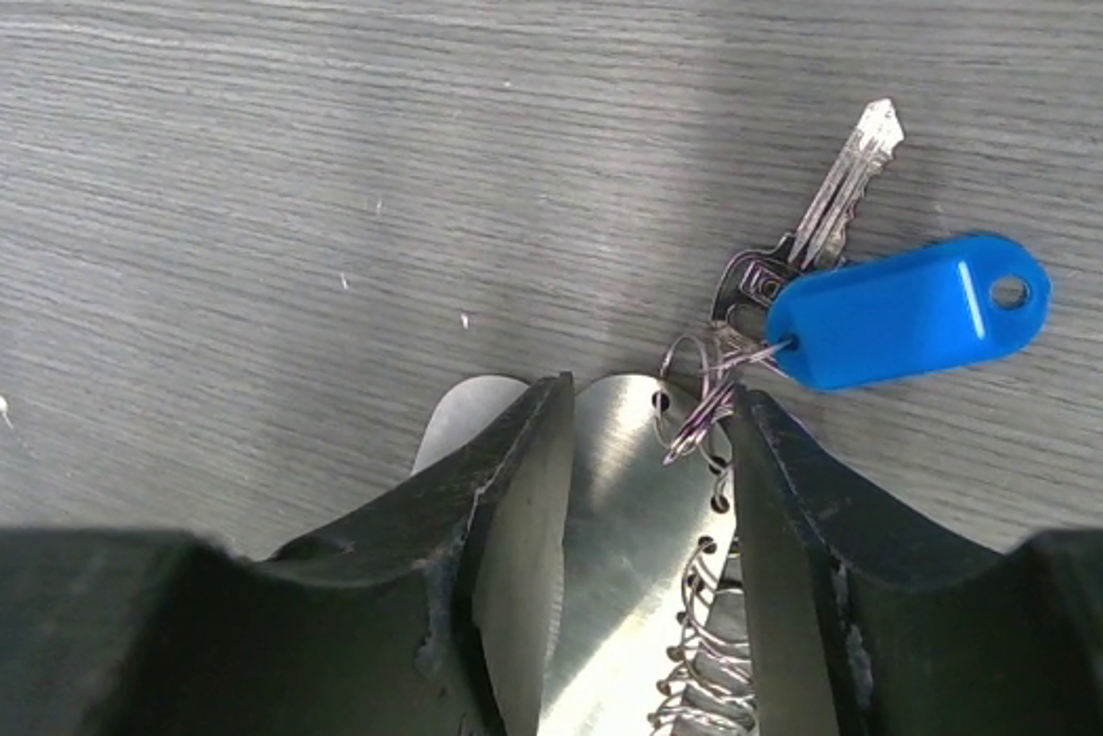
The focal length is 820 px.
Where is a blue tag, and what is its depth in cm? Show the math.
Position in the image: (961, 300)
Endpoints: (793, 340), (1049, 282)
Size in the image = √((1049 - 793)² + (340 - 282)²) = 262 px
Physical size ≈ 4.3 cm
Depth = focal length × physical size / size in the image = 820 × 4.3 / 262 = 13.5 cm
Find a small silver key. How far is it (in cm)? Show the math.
Position in the image: (755, 277)
Endpoints: (722, 332), (902, 130)
Size in the image = √((902 - 722)² + (332 - 130)²) = 271 px
Physical size ≈ 4.9 cm
Depth = focal length × physical size / size in the image = 820 × 4.9 / 271 = 14.8 cm
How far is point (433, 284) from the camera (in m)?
0.184
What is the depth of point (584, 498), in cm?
18.2
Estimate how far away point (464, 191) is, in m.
0.174
